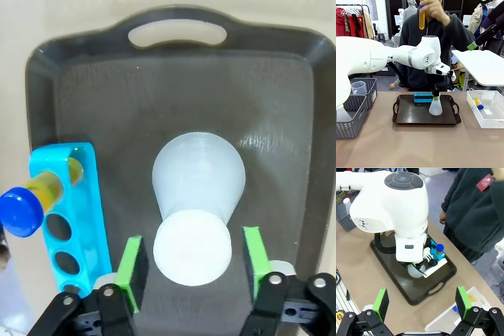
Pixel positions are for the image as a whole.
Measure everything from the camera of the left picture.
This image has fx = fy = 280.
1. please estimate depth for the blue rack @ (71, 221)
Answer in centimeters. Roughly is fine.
That's 23 cm.
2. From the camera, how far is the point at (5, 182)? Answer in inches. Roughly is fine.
Estimated at 12 in.
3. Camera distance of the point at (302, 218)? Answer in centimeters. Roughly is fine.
The point at (302, 218) sits about 26 cm away.
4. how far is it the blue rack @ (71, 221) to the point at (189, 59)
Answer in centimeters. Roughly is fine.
Around 17 cm.
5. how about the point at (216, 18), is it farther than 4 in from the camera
yes
